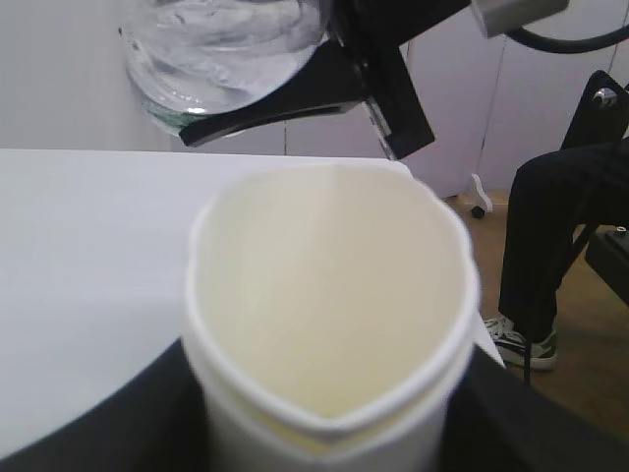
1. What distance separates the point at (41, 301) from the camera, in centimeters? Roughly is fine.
Roughly 31 centimeters.
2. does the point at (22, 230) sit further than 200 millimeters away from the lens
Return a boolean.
True
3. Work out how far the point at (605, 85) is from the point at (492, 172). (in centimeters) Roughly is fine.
Roughly 96 centimeters.
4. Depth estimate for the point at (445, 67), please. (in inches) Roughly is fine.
Roughly 69 inches.
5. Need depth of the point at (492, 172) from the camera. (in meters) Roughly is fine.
Roughly 2.03 meters.
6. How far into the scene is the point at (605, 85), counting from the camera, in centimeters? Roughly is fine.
Roughly 107 centimeters.
